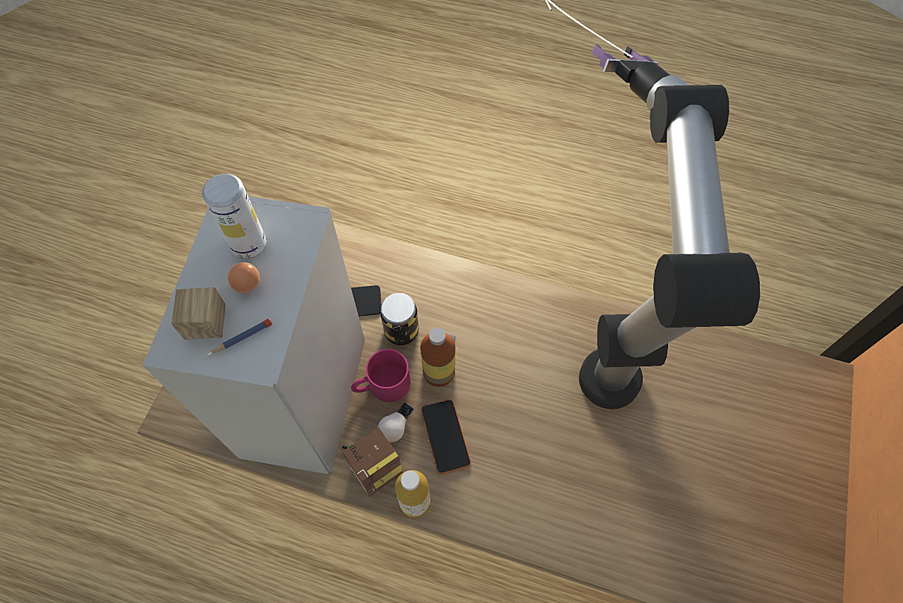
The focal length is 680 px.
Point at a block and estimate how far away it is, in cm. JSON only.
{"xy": [198, 313], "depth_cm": 88.7}
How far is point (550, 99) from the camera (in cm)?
280.5
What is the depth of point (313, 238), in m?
1.003
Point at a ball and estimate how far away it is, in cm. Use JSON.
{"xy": [243, 277], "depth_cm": 92.6}
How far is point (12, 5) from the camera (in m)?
3.047
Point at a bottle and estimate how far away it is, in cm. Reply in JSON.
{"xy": [438, 357], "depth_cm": 127.3}
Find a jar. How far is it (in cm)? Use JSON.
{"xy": [399, 318], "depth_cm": 134.3}
